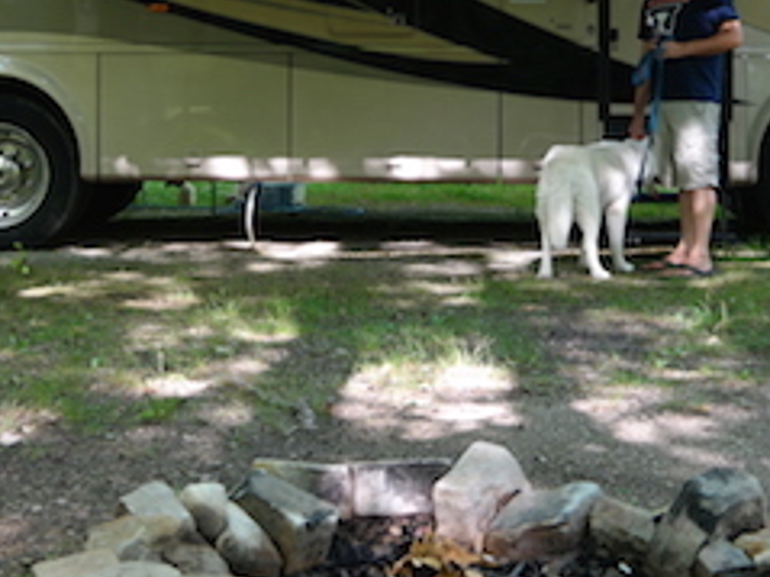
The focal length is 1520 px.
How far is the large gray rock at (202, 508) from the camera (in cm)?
344.9
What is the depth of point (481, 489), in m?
3.660
